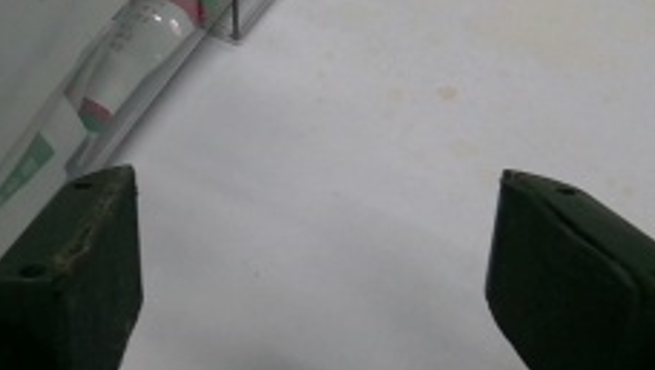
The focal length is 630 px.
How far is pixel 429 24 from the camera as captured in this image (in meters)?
0.207

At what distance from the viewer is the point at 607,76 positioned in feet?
0.660

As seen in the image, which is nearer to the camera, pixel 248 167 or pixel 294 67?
pixel 248 167

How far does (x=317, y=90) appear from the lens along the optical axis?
0.609 feet

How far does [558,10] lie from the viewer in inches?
8.56

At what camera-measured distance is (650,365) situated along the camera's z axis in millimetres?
74

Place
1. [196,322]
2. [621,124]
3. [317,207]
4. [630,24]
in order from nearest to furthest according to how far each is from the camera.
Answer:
1. [196,322]
2. [317,207]
3. [621,124]
4. [630,24]

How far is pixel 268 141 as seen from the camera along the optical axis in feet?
0.566

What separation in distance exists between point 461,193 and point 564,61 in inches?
2.56

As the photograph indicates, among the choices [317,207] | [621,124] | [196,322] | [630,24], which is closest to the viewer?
[196,322]

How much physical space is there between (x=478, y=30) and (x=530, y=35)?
0.016 metres

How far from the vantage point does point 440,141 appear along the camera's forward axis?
179 mm

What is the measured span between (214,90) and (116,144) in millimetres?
36

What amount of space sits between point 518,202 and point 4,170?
0.095 m

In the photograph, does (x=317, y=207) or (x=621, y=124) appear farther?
(x=621, y=124)

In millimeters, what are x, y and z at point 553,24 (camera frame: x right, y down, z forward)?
(73, -53, 213)

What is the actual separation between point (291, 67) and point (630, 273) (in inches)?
5.22

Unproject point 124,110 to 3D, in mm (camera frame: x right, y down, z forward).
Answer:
(-53, -20, 159)

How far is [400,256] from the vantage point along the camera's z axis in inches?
6.16

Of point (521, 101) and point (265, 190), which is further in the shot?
point (521, 101)

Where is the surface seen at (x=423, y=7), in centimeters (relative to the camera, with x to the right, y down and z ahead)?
(3.1, -5.9, 21.2)

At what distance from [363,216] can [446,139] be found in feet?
0.120

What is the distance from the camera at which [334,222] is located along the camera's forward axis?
0.160 m
